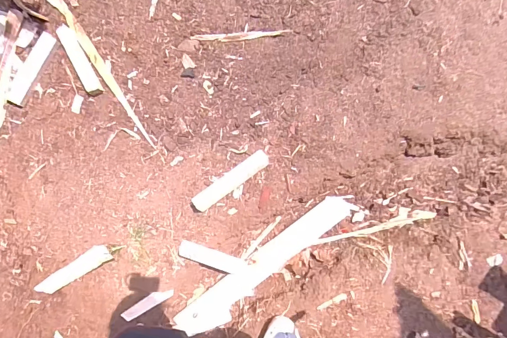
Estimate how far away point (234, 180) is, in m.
1.148
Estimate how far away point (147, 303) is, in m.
1.214
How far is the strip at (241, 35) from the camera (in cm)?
123.7
